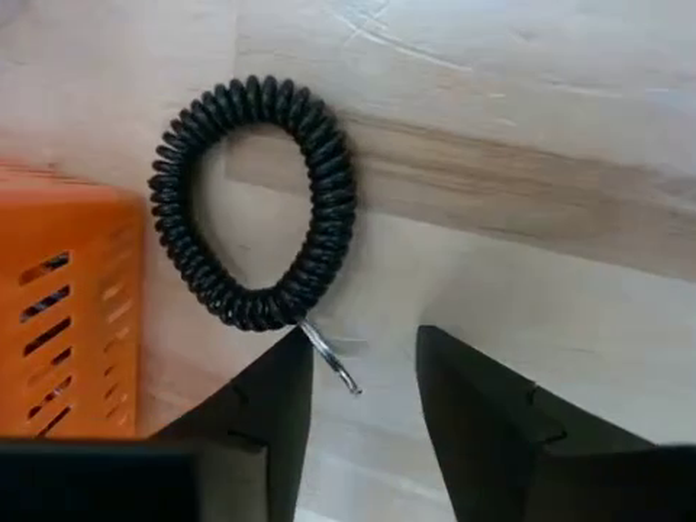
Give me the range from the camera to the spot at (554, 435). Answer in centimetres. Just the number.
6.0
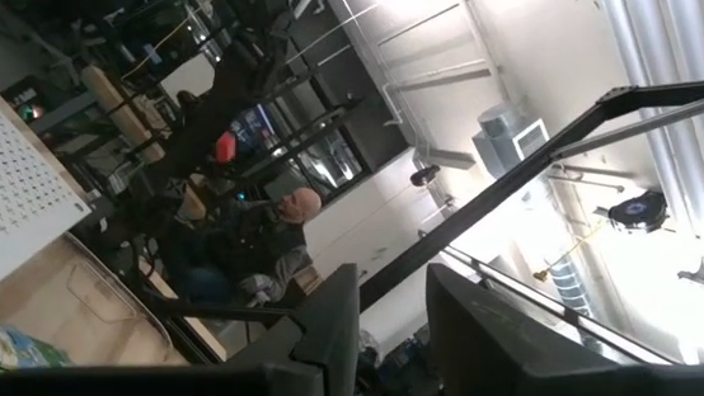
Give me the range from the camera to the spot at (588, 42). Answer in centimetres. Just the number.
212.2
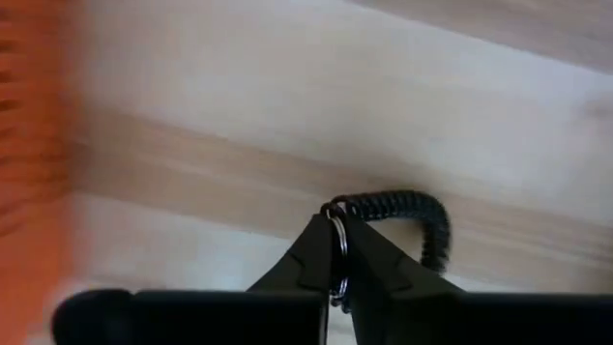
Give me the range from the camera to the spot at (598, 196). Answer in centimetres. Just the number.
13.0
